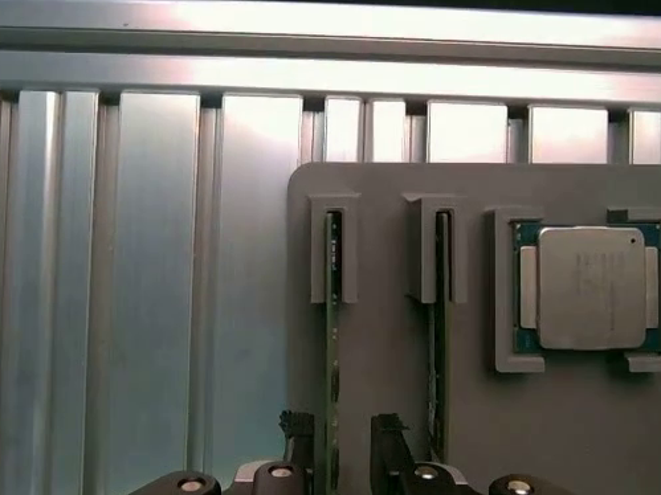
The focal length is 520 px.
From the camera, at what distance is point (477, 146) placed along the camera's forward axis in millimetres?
202

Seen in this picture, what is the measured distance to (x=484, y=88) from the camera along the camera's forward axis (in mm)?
203

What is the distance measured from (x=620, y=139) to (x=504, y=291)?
8.2cm

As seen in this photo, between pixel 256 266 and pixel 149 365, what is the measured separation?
0.056 m

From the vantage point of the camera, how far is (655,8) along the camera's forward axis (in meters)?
1.058

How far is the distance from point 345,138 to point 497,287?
0.079 meters

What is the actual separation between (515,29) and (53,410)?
0.233 m

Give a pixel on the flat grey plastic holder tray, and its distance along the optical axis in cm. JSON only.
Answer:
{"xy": [584, 449], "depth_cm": 19.6}

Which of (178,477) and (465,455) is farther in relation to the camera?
(465,455)

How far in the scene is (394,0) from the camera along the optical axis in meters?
1.031

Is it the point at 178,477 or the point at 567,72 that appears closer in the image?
the point at 178,477

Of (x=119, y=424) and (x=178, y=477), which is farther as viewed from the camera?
(x=119, y=424)

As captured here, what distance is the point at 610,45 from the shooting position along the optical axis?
20.3 cm

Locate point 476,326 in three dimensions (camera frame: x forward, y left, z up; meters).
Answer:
(0.193, -0.053, -0.029)

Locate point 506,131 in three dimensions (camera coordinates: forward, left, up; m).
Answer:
(0.203, -0.069, 0.045)

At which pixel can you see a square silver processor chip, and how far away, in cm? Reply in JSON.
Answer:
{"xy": [592, 289], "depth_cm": 18.2}

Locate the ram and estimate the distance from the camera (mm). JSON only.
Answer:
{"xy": [331, 354], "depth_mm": 175}

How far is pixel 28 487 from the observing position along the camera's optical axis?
0.199 metres

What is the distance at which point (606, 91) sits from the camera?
0.669ft

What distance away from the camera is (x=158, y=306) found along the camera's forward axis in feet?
0.654
